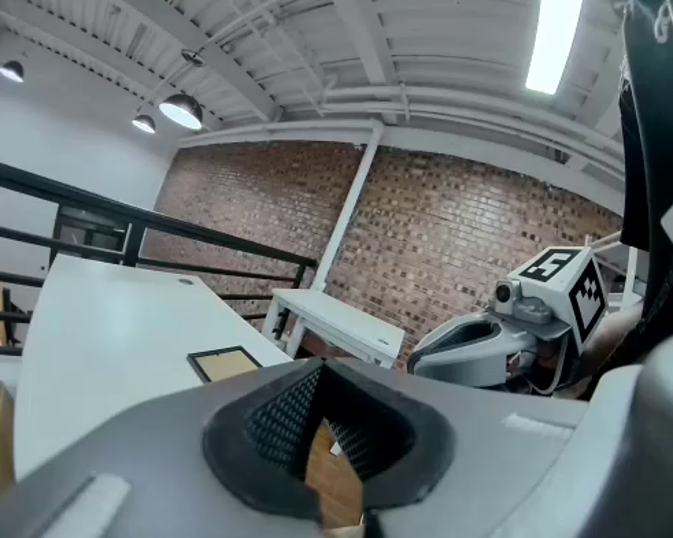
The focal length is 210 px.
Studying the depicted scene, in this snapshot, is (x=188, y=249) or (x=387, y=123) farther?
(x=188, y=249)

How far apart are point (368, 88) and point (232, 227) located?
241.8 centimetres

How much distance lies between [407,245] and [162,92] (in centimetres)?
522.0

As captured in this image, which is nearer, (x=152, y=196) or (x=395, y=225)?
(x=395, y=225)

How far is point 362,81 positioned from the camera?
5.547 feet

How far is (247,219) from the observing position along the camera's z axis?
262.4cm

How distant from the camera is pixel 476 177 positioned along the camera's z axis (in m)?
1.586

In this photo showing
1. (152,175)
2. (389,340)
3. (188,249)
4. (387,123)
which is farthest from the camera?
(152,175)

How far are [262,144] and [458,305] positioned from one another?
10.736 ft

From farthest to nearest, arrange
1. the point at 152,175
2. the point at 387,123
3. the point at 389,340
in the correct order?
the point at 152,175 > the point at 387,123 > the point at 389,340

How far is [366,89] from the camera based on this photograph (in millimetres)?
1471

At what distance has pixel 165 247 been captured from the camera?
359.8cm

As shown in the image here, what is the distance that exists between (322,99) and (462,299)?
2.489 metres

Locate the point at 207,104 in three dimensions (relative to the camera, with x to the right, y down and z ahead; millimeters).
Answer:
(-2438, -3153, 2872)

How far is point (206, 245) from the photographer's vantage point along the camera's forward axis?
2.943 m

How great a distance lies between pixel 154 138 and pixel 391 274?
5949mm

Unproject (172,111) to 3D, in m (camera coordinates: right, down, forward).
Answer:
(-1.621, -1.565, 1.378)

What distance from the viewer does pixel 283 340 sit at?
205.5 centimetres

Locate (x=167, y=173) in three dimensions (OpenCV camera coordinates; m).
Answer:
(-4.343, -2.465, 4.086)

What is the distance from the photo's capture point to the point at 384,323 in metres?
1.475

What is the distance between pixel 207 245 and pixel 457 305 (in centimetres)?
338.1

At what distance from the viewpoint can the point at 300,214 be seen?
2280 mm
